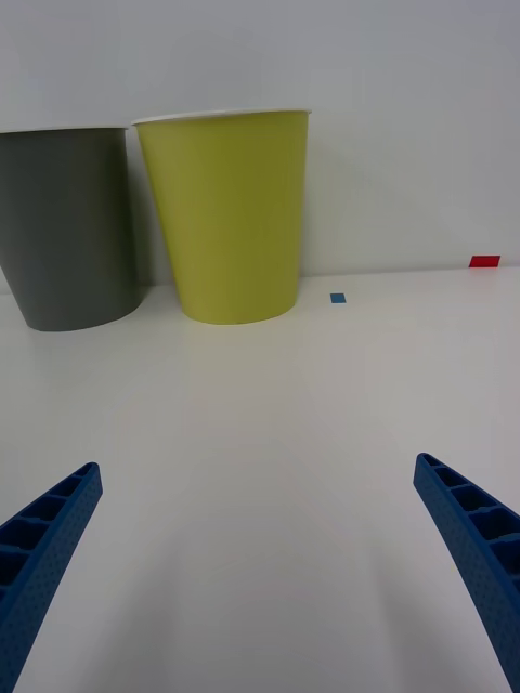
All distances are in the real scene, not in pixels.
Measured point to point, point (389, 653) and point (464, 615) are 4.2cm apart.
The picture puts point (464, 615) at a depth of 19.8cm.
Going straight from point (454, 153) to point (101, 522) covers 61.8cm.
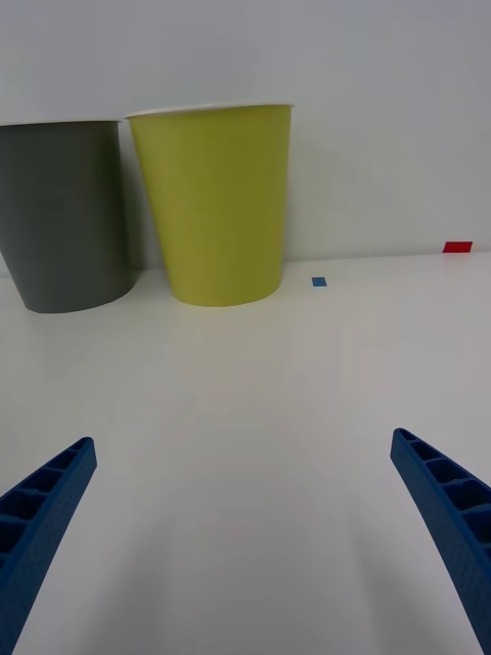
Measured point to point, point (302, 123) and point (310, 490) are 51.1cm apart.
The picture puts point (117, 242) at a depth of 55.1cm.
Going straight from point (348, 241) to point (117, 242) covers 36.4cm.
